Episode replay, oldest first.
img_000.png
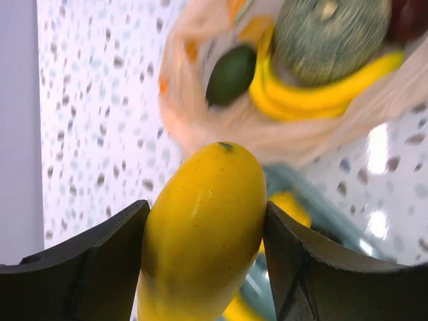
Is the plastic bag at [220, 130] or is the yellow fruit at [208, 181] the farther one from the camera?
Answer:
plastic bag
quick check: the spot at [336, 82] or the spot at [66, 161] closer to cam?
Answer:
spot at [336, 82]
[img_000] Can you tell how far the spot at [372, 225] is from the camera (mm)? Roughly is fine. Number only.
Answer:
347
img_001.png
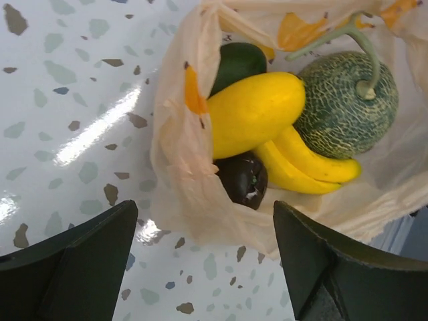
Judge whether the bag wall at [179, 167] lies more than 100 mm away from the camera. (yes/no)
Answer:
Yes
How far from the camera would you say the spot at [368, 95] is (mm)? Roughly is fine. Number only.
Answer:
252
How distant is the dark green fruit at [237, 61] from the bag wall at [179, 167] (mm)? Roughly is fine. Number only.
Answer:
129
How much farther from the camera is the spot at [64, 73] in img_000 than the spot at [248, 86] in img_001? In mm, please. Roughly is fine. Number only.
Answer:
306
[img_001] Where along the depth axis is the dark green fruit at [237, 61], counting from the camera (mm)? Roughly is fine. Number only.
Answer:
240
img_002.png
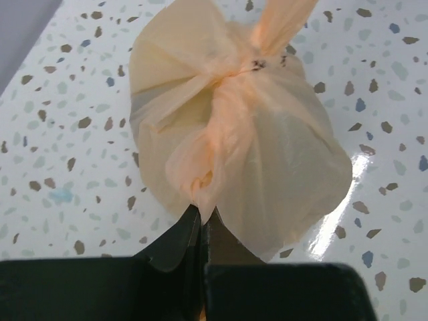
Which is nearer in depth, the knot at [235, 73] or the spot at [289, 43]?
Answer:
knot at [235, 73]
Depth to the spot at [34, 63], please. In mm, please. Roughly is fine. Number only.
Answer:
403
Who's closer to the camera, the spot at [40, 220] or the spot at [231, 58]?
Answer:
spot at [231, 58]
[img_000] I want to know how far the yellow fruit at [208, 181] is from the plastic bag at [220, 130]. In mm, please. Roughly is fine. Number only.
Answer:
226
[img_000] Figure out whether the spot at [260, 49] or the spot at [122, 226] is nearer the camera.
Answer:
spot at [122, 226]
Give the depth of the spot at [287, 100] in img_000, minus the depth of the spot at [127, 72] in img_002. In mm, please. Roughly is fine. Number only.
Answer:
-68
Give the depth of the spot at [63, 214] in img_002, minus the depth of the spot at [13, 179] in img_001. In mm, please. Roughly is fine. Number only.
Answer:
149
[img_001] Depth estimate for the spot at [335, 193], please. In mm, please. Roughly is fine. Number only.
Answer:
296
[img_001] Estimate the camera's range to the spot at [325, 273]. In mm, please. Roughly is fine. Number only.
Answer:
80
